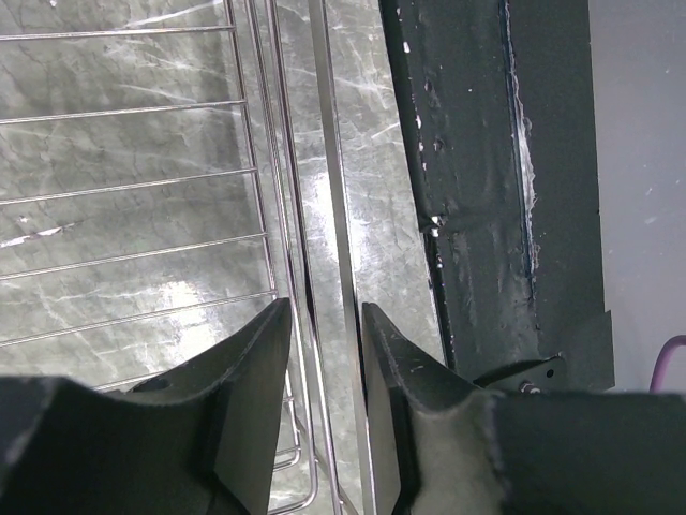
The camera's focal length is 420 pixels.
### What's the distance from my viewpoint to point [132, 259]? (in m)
Approx. 0.211m.

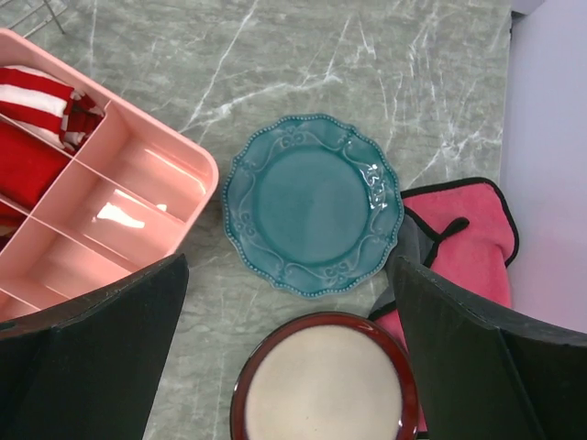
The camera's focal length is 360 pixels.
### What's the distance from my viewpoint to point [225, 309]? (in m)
Approx. 0.386m.

